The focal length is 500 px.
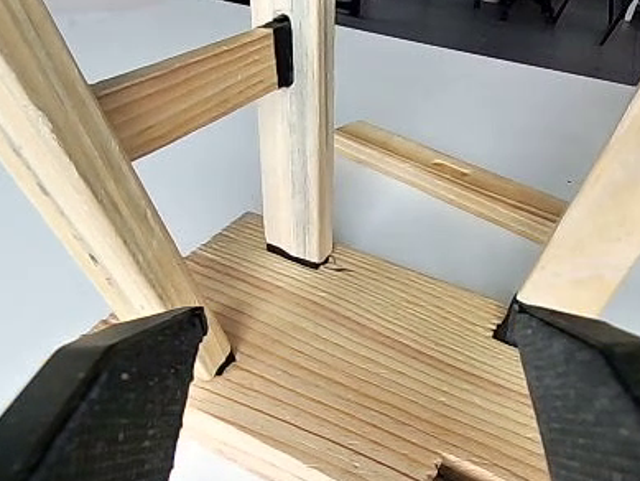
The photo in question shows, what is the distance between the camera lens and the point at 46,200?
15.0cm

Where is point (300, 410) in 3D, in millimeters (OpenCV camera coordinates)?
(-8, 72, 206)

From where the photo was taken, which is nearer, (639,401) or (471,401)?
(639,401)

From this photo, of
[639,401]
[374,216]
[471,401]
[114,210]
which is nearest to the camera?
[639,401]

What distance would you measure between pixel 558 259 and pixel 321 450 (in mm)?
128

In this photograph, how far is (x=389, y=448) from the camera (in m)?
0.193

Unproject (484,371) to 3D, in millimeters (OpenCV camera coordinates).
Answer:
(79, 62, 230)

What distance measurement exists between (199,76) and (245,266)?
0.116m

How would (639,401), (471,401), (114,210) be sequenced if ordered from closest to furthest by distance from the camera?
(639,401) < (114,210) < (471,401)

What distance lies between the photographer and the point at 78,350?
0.233 ft

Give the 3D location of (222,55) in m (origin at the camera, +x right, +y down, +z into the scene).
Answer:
(-0.036, -0.069, 0.195)

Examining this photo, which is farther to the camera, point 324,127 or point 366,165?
point 366,165

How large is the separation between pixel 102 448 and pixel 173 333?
0.093 feet

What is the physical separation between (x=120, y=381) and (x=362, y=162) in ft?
1.196

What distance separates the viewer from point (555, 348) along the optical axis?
0.079m

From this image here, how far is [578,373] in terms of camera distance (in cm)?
7.1

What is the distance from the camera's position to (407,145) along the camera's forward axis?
16.20 inches

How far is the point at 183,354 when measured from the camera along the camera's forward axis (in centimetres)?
9.3

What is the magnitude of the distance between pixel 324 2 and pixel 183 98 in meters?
0.074

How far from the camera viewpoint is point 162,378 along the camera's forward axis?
0.083 meters

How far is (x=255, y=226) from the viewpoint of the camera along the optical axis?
309 mm

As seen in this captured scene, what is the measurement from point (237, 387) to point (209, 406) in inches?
0.56
